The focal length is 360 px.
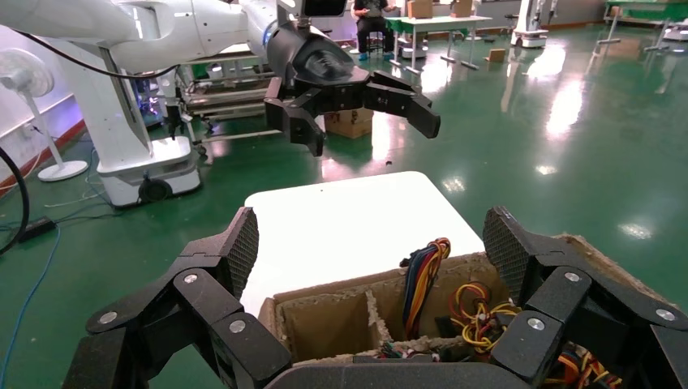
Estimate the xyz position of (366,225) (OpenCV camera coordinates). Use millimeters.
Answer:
(51, 71, 923)

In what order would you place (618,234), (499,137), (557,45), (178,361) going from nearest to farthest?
(178,361), (618,234), (499,137), (557,45)

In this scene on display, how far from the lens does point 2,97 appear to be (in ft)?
9.44

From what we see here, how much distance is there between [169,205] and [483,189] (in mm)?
2190

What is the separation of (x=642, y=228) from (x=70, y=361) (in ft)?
9.76

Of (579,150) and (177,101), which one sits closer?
(177,101)

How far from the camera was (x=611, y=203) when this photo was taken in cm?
222.8

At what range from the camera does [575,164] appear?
2660 mm

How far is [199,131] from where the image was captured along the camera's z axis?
3.50 m

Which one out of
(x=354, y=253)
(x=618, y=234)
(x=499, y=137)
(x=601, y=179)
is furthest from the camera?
(x=499, y=137)

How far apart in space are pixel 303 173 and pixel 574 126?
2.51 m

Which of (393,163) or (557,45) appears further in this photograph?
(557,45)

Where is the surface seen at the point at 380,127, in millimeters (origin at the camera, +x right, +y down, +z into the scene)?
(328, -681, 3413)

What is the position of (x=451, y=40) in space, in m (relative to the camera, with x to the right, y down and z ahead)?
(1.799, -2.724, 6.056)

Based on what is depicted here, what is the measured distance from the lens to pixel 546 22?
6457 mm

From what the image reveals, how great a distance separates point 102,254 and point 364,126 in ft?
7.46

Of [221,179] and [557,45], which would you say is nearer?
[221,179]

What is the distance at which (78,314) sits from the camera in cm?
169.6

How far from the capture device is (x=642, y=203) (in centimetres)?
221.0

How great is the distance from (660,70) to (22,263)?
22.063ft

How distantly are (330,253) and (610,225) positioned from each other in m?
1.99

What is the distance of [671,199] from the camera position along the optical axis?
7.302 feet

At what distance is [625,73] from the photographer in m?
4.50
